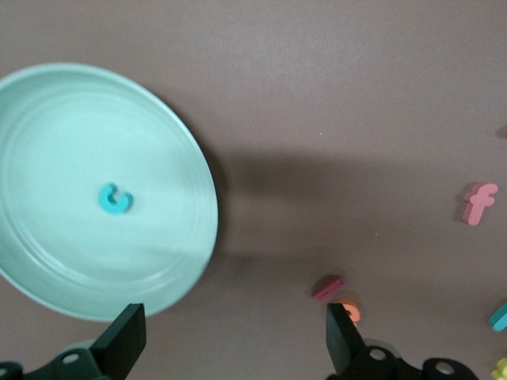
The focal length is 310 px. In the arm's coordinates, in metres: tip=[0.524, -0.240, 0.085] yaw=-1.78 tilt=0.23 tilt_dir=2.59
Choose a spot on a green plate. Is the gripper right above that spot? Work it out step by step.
Green plate: at (83, 130)
Spot straight below the gripper: (251, 236)
Gap right in the image ≈ -0.125 m
Gap up in the image ≈ 0.088 m
Image right, in the arm's axes = (cos(yaw), sin(yaw)) = (cos(-1.78), sin(-1.78)) = (-0.208, -0.978)
Image up, in the arm's axes = (-sin(yaw), cos(yaw)) = (0.978, -0.208)
Move = gap right * image right + gap up * image up = -0.125 * (-0.208, -0.978) + 0.088 * (0.978, -0.208) = (0.112, 0.104) m
Target = tip + move = (0.524, -0.240) + (0.112, 0.104) = (0.636, -0.136) m
Distance to move = sqrt(0.112^2 + 0.104^2) = 0.153 m
Lined up (within 0.02 m)? 0.153 >= 0.02, so no
